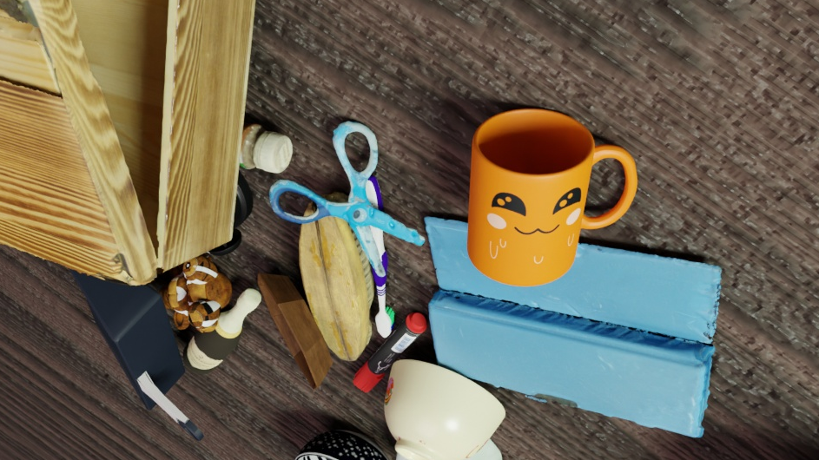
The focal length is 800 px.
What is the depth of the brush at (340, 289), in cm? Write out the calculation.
Opposite edges: (320, 219), (355, 360)
Actual span across the view ≈ 13.5 cm
Span in the image = sqrt((355 - 320)^2 + (360 - 219)^2) = 145 px
Distance from the camera = focal length * actual span / span in the image = 800 * 13.5 / 145 = 74.5 cm
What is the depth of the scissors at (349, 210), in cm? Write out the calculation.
Opposite edges: (332, 141), (424, 243)
Actual span across the view ≈ 11.3 cm
Span in the image = sqrt((424 - 332)^2 + (243 - 141)^2) = 137 px
Distance from the camera = focal length * actual span / span in the image = 800 * 11.3 / 137 = 66.0 cm
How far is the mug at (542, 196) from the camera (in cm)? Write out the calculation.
Opposite edges: (535, 108), (535, 286)
Actual span across the view ≈ 12.2 cm
Span in the image = 286 - 108 = 178 px
Distance from the camera = focal length * actual span / span in the image = 800 * 12.2 / 178 = 54.8 cm
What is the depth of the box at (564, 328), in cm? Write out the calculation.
Opposite edges: (429, 303), (713, 352)
Actual span across the view ≈ 23.4 cm
Span in the image = sqrt((713 - 429)^2 + (352 - 303)^2) = 288 px
Distance from the camera = focal length * actual span / span in the image = 800 * 23.4 / 288 = 65.0 cm
